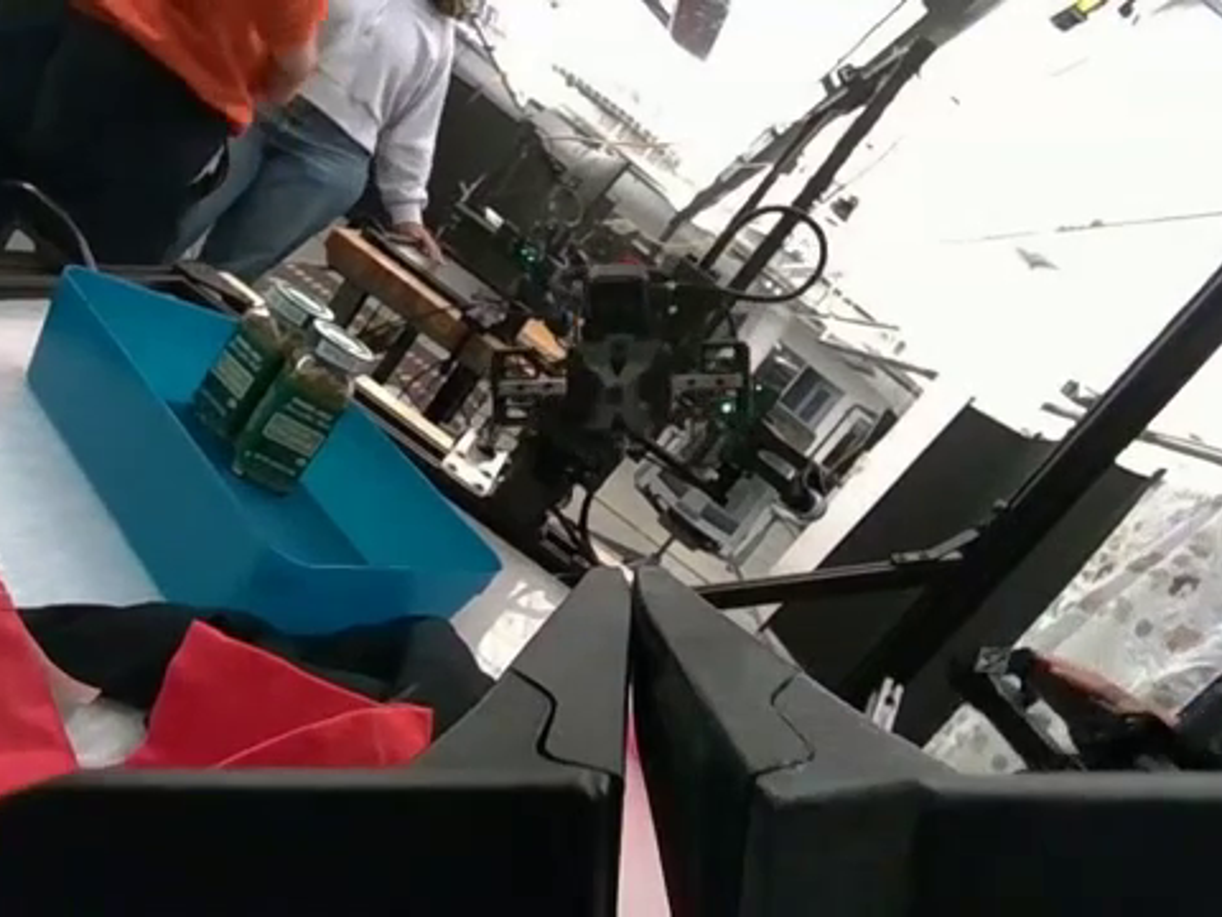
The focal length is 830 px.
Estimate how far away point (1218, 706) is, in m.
0.735
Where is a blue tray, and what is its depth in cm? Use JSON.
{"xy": [390, 574], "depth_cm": 40.8}
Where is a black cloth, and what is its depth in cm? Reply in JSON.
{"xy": [120, 632], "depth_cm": 31.6}
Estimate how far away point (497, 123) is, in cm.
326.0
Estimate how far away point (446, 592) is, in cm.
46.3
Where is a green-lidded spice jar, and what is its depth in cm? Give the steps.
Pixel: (301, 408)
Endpoints: (251, 480), (349, 337)
Apparent size = √((349 - 251)² + (480 - 337)²) = 173 px
Real size ≈ 11.4 cm
Distance = focal length · real size / apparent size = 830 · 11.4 / 173 = 54.7 cm
